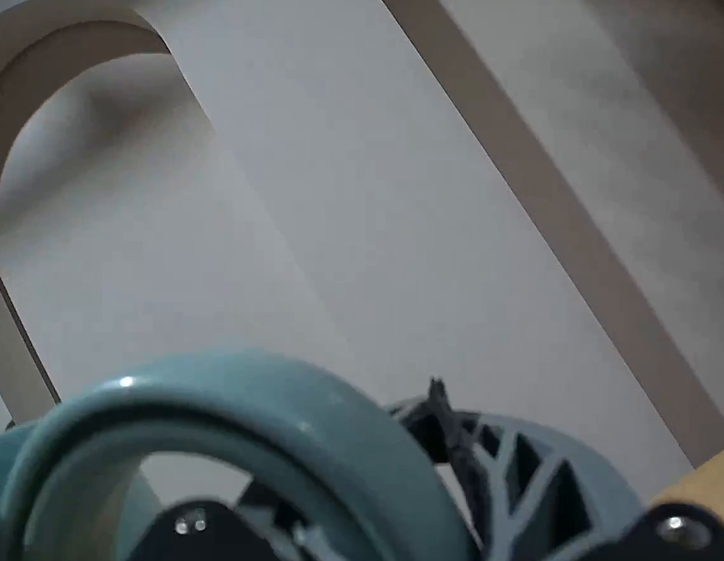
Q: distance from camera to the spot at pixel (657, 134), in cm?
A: Roughly 144.6 cm
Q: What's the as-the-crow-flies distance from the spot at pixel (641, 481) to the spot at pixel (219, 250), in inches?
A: Roughly 45.2 in
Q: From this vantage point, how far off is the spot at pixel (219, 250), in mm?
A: Roughly 1625 mm
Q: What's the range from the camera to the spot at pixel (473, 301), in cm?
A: Roughly 132.4 cm
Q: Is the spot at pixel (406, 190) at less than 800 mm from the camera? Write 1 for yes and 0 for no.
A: 0
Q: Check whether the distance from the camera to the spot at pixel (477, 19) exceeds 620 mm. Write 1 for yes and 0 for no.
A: 1
